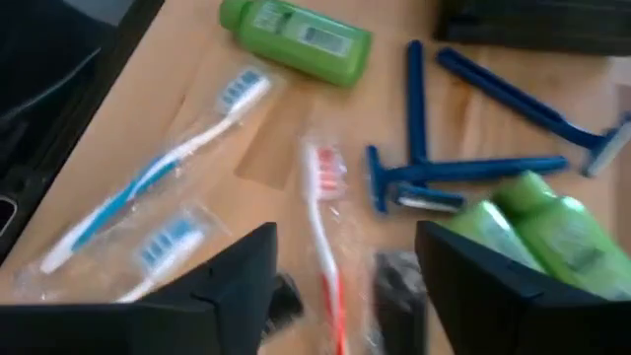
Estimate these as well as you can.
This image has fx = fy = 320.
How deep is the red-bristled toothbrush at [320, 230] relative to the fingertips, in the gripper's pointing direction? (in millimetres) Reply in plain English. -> Something like 51 mm.
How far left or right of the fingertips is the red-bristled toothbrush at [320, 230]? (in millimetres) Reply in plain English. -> About 11 mm to the left.
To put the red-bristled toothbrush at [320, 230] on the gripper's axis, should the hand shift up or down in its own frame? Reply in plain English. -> The gripper should go down.
